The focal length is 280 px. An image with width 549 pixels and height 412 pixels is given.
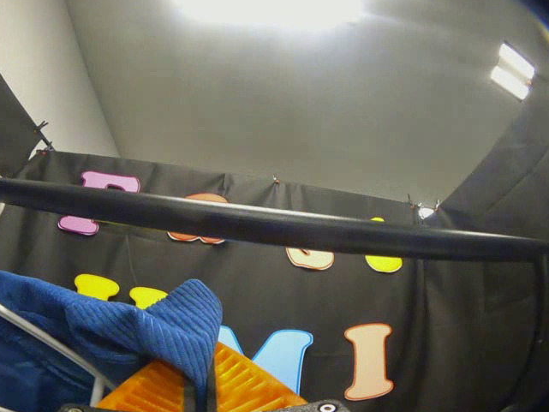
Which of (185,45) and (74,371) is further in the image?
(185,45)

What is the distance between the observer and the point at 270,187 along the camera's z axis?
3.687ft

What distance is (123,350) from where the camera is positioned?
0.328 ft

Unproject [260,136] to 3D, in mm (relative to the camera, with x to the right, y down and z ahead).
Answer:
(-105, -732, 2495)

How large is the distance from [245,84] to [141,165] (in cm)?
135.9

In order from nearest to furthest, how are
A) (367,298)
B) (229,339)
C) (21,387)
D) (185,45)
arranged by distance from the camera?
(21,387), (229,339), (367,298), (185,45)

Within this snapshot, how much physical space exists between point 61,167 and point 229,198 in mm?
785

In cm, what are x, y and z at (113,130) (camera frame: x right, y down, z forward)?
(-164.2, -93.7, 242.3)

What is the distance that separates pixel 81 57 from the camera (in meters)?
1.53

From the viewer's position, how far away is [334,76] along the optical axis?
6.224ft

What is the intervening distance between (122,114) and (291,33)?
1.77 meters

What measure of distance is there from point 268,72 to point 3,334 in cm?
221.2

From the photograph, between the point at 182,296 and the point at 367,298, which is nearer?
the point at 182,296

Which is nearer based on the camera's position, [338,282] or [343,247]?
[343,247]

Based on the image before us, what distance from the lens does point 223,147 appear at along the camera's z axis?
2.63 metres

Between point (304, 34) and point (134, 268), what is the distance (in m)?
1.93

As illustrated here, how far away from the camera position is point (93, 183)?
0.92 metres

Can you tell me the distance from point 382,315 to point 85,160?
136.5 centimetres

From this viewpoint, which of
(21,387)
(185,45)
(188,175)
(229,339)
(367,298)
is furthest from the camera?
(185,45)

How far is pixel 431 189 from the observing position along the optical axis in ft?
9.54

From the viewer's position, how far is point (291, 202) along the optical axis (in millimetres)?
1074

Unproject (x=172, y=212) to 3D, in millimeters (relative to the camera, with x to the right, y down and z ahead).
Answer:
(-42, 3, 109)

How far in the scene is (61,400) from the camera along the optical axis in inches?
3.46
